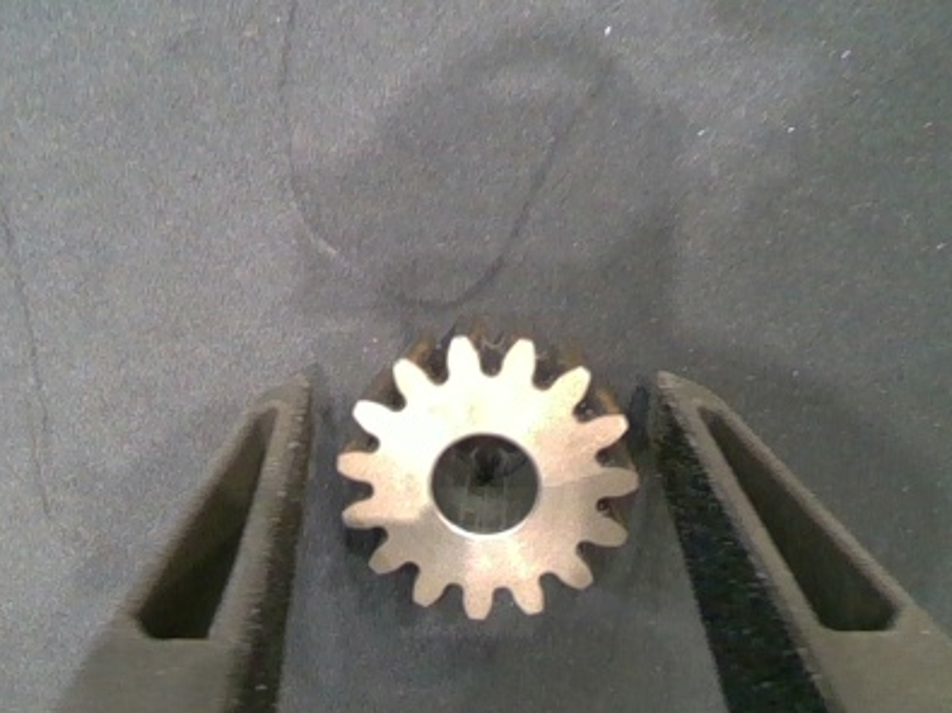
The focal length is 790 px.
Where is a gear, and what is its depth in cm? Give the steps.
Location: (490, 478)
Edge pixels: (476, 346), (498, 588)
Apparent span = sqrt((498 - 476)^2 + (588 - 346)^2) = 243 px
Actual span: about 3.7 cm
Distance from the camera = focal length * actual span / apparent span = 790 * 3.7 / 243 = 12.0 cm
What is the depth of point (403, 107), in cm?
11.9
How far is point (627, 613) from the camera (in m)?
0.139
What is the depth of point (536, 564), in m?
0.117
